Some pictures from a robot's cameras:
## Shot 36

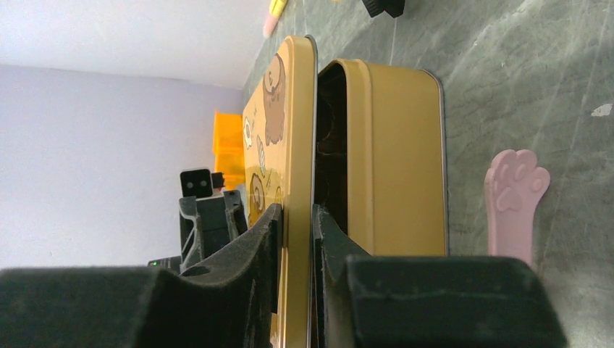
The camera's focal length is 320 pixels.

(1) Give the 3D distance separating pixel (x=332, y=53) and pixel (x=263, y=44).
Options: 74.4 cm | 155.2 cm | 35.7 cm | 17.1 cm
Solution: 35.7 cm
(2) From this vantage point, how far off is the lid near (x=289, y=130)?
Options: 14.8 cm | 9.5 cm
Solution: 14.8 cm
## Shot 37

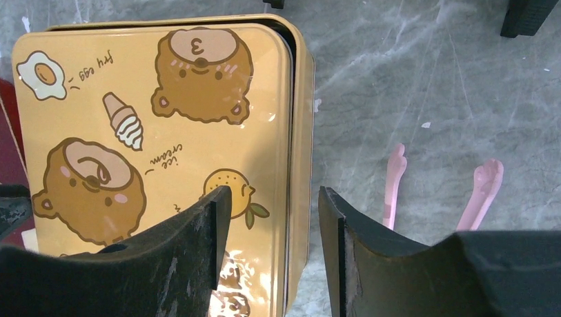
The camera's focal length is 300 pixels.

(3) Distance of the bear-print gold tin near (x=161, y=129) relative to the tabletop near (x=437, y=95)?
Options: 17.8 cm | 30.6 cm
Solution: 17.8 cm
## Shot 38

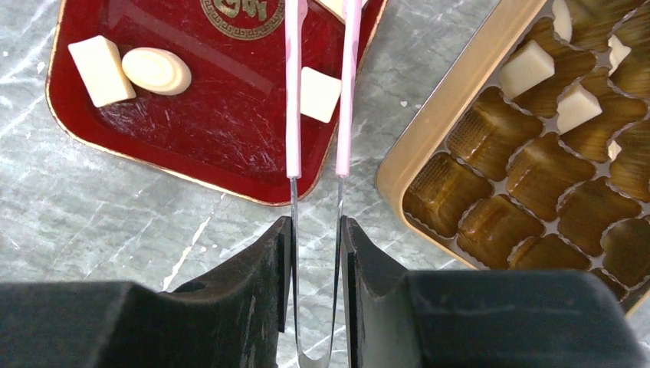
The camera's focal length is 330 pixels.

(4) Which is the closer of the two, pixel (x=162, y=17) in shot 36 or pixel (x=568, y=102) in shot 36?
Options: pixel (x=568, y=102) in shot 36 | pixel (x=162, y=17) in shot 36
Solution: pixel (x=568, y=102) in shot 36
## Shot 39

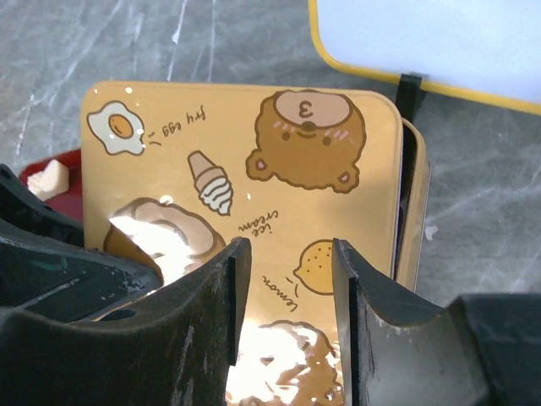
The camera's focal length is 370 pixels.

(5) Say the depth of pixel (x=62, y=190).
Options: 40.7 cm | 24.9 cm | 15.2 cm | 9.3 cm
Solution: 40.7 cm
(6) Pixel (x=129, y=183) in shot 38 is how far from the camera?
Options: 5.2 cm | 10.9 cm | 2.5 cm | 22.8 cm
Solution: 22.8 cm
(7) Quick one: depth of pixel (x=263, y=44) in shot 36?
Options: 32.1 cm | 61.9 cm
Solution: 61.9 cm
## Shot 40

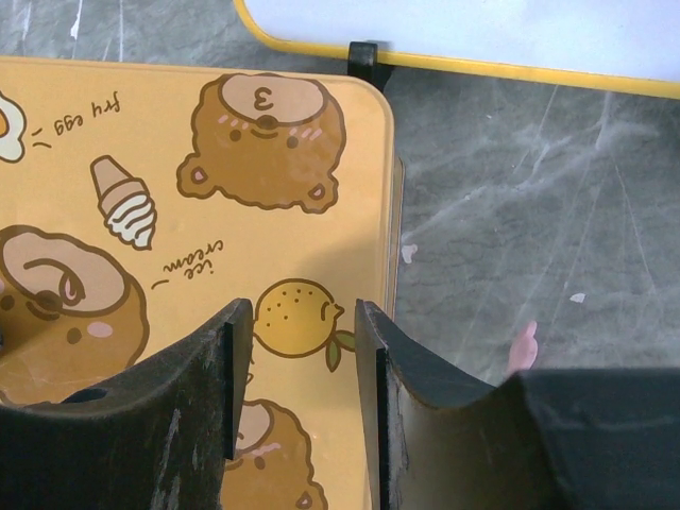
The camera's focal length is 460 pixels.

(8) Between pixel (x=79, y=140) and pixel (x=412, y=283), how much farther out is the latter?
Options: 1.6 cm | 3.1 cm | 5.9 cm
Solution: 5.9 cm
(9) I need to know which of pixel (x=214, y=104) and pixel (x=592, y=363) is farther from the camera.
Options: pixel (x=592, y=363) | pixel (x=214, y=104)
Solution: pixel (x=592, y=363)
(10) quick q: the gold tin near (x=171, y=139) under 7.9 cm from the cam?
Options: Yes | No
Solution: No
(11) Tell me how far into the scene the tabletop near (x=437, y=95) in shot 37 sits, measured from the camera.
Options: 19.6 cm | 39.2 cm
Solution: 19.6 cm
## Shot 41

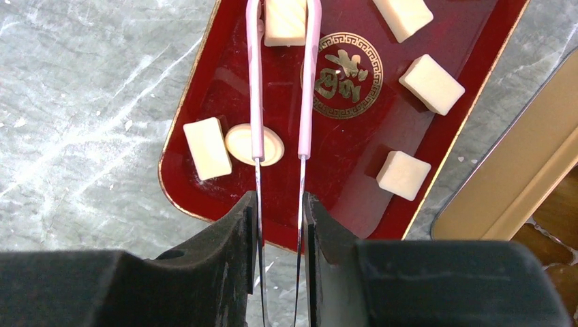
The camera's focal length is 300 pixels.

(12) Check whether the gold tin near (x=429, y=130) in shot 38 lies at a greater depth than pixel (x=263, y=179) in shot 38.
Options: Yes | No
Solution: No
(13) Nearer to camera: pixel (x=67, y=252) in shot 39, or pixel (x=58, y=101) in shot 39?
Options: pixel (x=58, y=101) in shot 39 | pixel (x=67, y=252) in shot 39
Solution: pixel (x=67, y=252) in shot 39
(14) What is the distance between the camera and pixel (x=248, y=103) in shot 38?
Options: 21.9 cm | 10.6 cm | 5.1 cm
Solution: 21.9 cm
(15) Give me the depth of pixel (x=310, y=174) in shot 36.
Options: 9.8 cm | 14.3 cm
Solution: 14.3 cm
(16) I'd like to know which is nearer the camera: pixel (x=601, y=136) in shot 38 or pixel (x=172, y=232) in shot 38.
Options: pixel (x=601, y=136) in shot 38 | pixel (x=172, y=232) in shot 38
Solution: pixel (x=601, y=136) in shot 38
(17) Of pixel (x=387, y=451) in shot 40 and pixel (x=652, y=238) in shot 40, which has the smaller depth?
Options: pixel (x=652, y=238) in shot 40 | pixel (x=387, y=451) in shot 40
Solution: pixel (x=387, y=451) in shot 40
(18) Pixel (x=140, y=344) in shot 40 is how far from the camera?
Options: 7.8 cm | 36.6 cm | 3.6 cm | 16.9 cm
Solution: 16.9 cm
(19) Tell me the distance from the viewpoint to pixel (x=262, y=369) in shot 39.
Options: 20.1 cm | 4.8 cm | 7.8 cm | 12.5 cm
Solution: 20.1 cm
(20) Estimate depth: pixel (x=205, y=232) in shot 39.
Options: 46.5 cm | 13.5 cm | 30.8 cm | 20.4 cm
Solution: 20.4 cm
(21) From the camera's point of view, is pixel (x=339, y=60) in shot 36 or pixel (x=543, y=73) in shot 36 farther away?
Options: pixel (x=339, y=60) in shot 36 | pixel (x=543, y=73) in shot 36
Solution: pixel (x=339, y=60) in shot 36
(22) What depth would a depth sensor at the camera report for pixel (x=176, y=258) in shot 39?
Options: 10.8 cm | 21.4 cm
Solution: 21.4 cm
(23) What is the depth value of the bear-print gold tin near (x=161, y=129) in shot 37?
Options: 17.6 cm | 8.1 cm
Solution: 17.6 cm
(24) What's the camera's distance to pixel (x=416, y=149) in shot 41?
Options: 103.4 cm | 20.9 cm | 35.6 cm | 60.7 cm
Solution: 20.9 cm
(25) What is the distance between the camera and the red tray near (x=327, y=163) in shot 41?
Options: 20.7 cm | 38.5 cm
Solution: 20.7 cm
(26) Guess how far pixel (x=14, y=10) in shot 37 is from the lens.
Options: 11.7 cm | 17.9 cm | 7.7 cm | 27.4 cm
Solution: 27.4 cm
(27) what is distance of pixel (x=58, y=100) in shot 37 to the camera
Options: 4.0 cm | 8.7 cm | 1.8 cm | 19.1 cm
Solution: 19.1 cm
